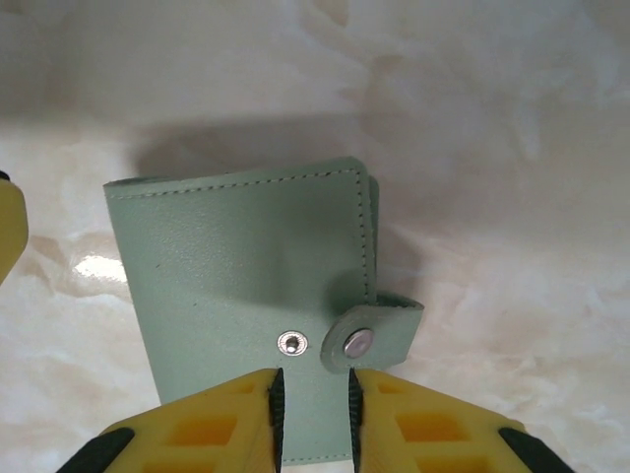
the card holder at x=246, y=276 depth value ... 106 millimetres
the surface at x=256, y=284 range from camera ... 107 millimetres
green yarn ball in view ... No
